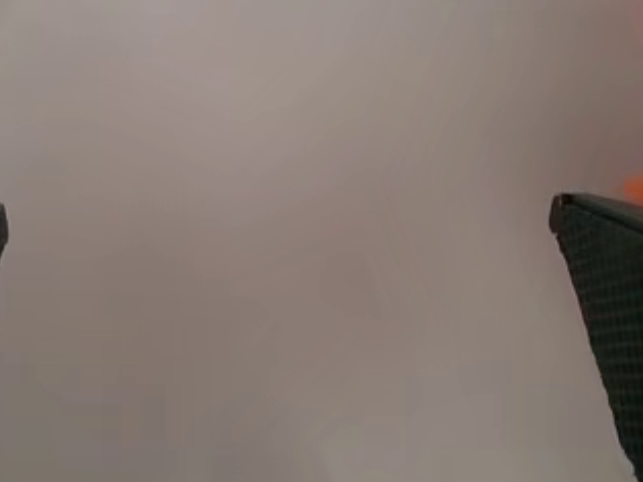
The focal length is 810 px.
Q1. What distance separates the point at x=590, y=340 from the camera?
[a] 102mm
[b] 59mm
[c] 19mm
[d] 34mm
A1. [a] 102mm

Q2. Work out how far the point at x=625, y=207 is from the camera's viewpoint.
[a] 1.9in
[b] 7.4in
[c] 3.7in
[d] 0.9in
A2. [c] 3.7in

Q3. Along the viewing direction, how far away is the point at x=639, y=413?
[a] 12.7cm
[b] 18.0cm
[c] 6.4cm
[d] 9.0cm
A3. [d] 9.0cm

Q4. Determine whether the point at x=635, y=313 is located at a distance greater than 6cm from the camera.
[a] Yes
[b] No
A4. [a] Yes

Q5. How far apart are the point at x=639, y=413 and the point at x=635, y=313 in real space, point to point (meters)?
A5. 0.010m.

